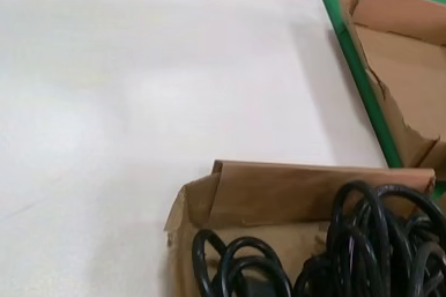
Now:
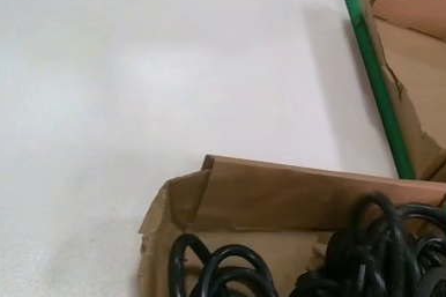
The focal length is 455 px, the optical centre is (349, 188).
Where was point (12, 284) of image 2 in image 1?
[60, 284]
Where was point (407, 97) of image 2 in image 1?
[390, 96]
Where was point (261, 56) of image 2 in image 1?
[255, 70]
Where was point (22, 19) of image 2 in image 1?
[41, 57]
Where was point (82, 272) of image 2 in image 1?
[117, 270]
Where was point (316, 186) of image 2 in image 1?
[312, 180]
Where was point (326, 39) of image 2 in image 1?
[312, 49]
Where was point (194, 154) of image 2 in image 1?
[203, 162]
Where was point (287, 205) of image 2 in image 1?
[289, 199]
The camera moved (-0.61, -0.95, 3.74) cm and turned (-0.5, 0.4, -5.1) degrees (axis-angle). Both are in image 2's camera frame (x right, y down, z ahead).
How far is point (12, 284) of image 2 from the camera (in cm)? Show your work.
Same point in image 1: (60, 284)
Lens distortion: too large to triangulate
Depth ≈ 22.1 cm
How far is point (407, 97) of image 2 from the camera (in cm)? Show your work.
Same point in image 1: (390, 96)
Lens distortion: small
Without the rotation = (390, 96) rotated by (0.5, -0.4, 5.1) degrees = (395, 96)
Parallax in x = 395 - 407 = -12 px
Pixels from centre = 395 - 349 = 46 px
Depth = (focal length × move right - pixels from centre × move ahead) / parallax = (455 × (-0.61) - 46 × 3.74) / (-12) = (-277.55 - 172.04) / (-12) = -449.59 / (-12) = 37.5 cm
